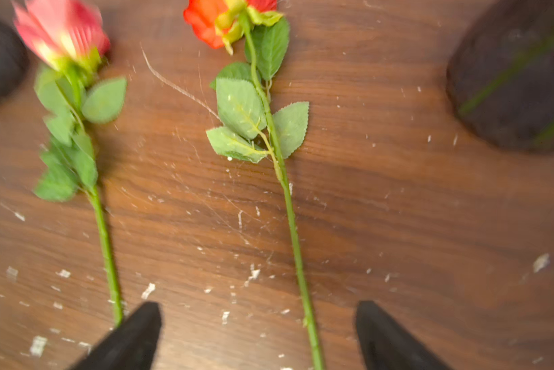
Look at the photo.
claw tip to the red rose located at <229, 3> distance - 21.4 cm
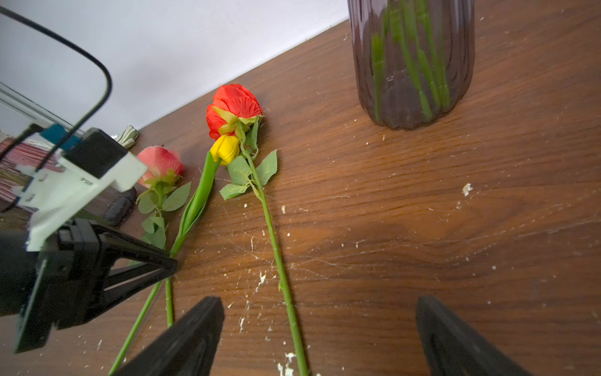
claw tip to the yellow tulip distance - 26.2 cm
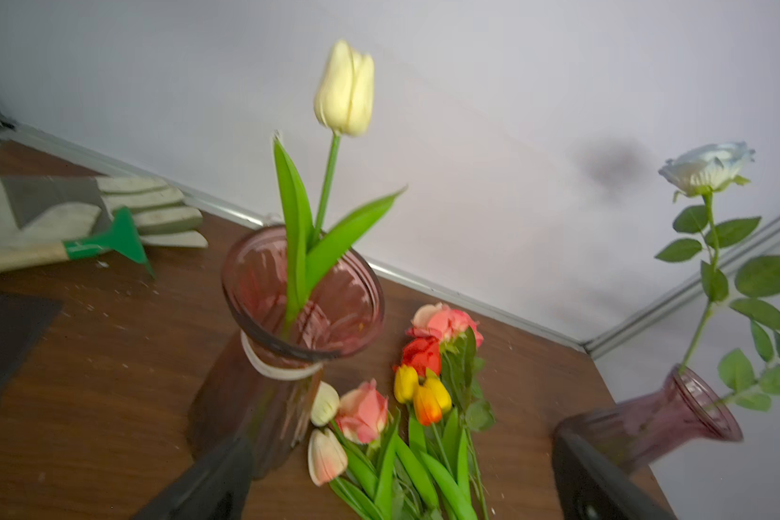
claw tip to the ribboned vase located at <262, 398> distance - 16.3 cm
